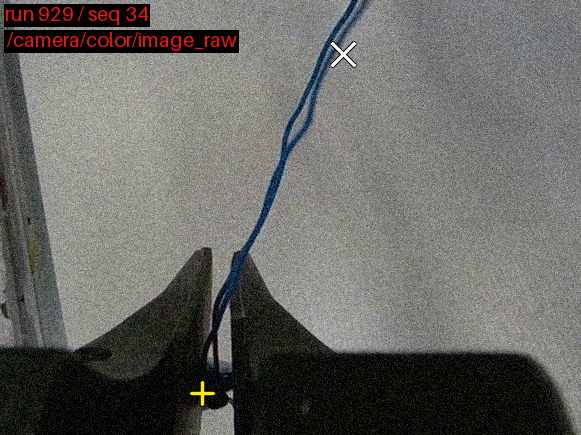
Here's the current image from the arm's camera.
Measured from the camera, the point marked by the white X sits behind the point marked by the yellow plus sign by 20.1cm.
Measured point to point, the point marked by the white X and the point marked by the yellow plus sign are 24.8cm apart.
